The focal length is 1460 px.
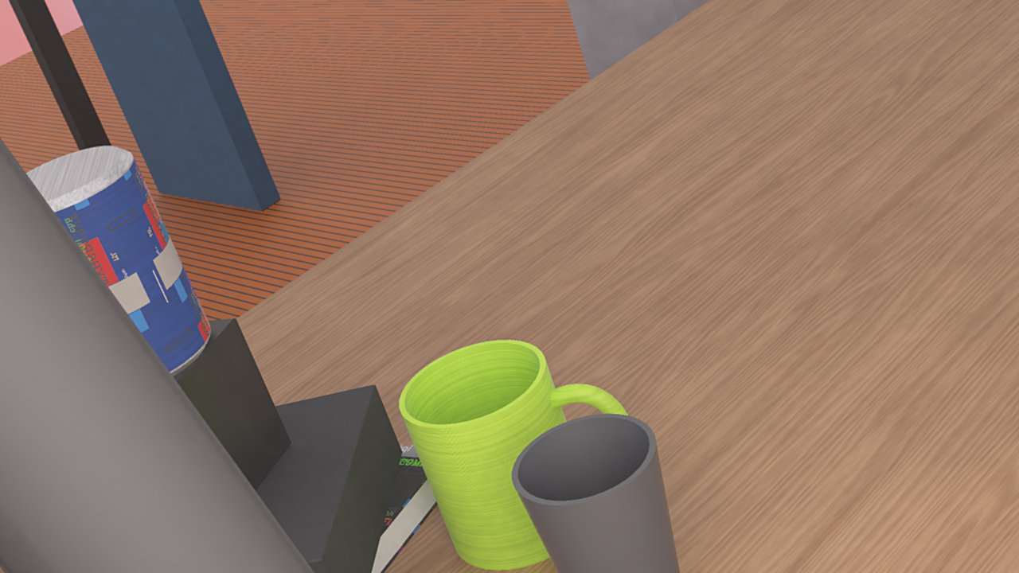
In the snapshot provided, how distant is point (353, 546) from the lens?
0.76 metres

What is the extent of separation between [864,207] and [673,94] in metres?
0.33

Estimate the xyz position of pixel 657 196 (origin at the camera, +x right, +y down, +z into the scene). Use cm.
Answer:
(11.5, -7.0, 113.2)

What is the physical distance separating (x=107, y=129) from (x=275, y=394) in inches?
126.01

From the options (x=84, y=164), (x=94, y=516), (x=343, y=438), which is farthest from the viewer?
(x=343, y=438)

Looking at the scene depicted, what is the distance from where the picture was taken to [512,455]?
0.75 meters

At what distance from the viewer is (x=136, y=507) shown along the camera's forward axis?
0.39 m

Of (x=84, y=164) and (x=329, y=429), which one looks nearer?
(x=84, y=164)

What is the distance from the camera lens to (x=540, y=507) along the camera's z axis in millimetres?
642

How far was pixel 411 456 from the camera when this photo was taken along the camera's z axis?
0.87 m

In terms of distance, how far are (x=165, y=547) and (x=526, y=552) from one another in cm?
39.3

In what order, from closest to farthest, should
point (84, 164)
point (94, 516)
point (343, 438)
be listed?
point (94, 516) < point (84, 164) < point (343, 438)

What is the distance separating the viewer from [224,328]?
0.77 m

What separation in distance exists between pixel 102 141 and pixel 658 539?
10.728ft

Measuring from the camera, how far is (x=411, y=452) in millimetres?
872

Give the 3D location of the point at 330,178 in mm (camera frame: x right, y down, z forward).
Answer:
(-388, -234, 3162)

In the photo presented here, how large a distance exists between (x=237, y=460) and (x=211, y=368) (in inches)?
2.07

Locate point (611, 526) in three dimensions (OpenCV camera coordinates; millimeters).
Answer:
(45, 105, 640)

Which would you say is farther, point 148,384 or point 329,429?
point 329,429

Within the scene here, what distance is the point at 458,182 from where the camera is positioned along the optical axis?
1280 mm

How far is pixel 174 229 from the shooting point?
10.422ft

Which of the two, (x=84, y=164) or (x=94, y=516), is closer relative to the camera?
(x=94, y=516)

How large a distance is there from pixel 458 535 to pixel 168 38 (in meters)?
2.40
